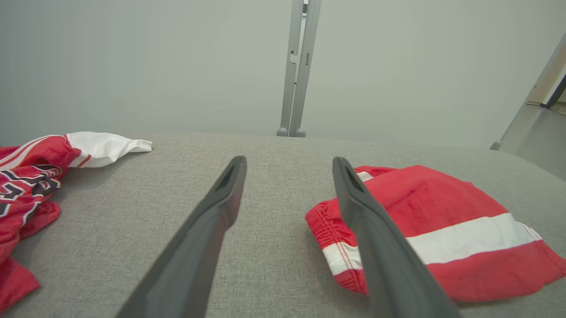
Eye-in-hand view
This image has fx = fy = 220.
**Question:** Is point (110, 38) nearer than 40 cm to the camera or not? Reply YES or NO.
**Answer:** NO

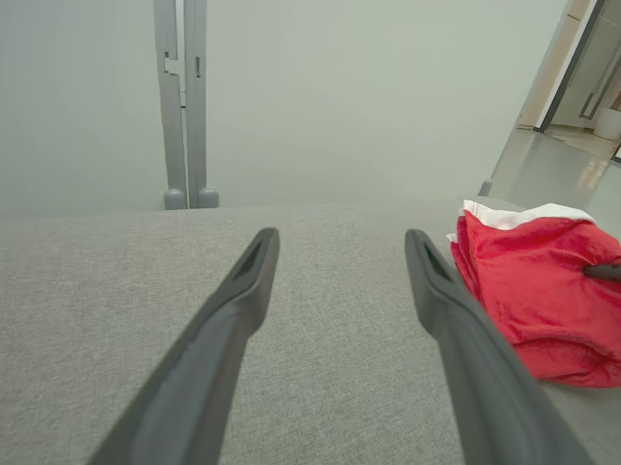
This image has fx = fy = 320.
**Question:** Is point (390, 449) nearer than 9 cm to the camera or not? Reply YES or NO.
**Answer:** NO

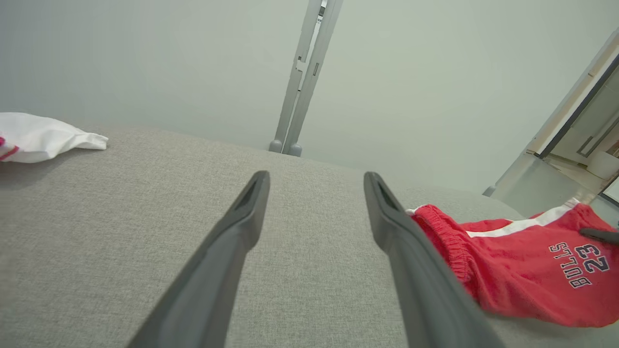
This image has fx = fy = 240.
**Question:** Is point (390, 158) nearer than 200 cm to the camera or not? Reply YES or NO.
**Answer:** YES

